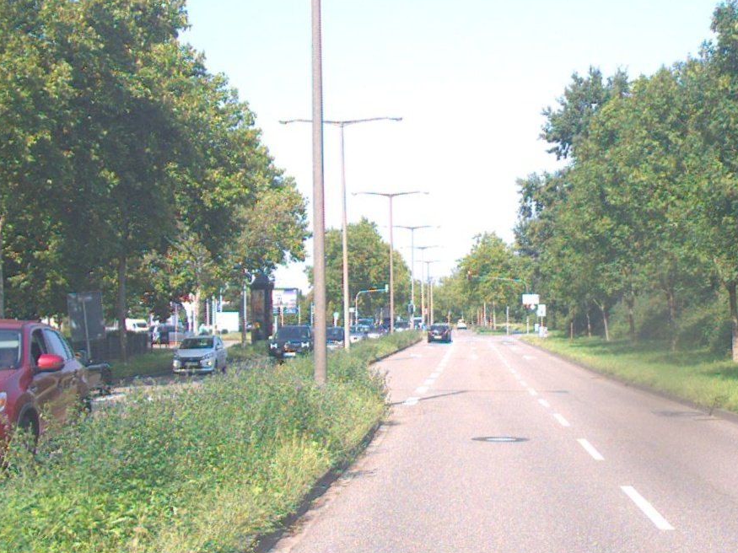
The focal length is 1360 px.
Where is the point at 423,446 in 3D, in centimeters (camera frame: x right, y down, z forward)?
(74, 216, 1817)

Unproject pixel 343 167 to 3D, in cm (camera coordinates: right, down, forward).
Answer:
(-105, -444, 5889)

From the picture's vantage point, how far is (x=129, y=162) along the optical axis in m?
43.2

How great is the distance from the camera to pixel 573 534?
33.5 ft

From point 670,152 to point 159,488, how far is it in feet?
132

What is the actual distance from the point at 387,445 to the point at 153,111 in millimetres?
26341

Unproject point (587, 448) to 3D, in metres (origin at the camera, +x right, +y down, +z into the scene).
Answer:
(2.94, 2.20, 18.14)

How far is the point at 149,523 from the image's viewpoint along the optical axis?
8228 millimetres

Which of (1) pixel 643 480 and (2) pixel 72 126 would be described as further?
(2) pixel 72 126

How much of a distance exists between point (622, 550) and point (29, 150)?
31565mm

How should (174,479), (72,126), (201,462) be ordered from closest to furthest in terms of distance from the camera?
(174,479) < (201,462) < (72,126)

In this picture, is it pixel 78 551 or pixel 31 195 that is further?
pixel 31 195

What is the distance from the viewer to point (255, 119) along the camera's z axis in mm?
57181

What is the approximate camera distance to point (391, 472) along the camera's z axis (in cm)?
1491

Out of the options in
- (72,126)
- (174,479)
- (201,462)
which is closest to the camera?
(174,479)

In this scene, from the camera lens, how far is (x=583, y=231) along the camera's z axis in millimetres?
60780

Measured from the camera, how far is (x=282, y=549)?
377 inches

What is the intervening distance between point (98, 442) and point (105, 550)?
1607mm

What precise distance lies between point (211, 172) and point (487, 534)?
153 feet

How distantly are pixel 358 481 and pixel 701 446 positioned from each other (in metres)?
6.45

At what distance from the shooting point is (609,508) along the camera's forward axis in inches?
465

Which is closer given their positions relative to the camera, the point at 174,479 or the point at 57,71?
the point at 174,479

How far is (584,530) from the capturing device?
10376mm
